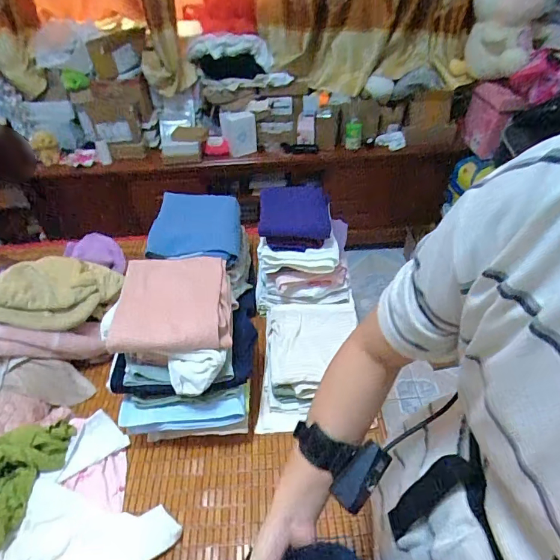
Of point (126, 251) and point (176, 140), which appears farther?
point (176, 140)

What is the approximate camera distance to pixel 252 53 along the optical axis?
168.0 centimetres

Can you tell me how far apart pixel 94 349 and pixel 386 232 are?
147.8 cm

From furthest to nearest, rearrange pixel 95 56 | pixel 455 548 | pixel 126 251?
pixel 95 56
pixel 126 251
pixel 455 548

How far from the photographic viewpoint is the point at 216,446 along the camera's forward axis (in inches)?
35.24

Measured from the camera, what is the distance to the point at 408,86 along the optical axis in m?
1.68

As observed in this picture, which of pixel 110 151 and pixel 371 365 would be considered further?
pixel 110 151

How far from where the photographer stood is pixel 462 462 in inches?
16.39

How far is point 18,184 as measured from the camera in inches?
80.49

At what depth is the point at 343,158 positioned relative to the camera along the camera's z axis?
1853 mm

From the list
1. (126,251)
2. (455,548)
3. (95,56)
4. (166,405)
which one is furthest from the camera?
(95,56)

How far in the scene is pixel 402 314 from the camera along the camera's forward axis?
0.36 metres

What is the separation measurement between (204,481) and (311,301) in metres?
0.52

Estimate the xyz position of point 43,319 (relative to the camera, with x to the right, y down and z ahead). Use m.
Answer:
(-0.552, 0.092, 0.974)

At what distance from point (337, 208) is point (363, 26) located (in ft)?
2.42

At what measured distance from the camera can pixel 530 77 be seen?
1487 millimetres

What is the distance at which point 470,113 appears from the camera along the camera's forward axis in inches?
65.38

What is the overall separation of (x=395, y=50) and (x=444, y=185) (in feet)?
1.94

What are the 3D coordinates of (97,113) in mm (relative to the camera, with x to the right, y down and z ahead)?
(-810, -739, 1846)

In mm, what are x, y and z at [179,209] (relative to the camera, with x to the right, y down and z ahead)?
(-284, -199, 1177)

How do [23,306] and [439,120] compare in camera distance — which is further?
[439,120]

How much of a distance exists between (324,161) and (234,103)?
46.1cm

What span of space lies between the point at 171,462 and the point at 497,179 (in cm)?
83.6
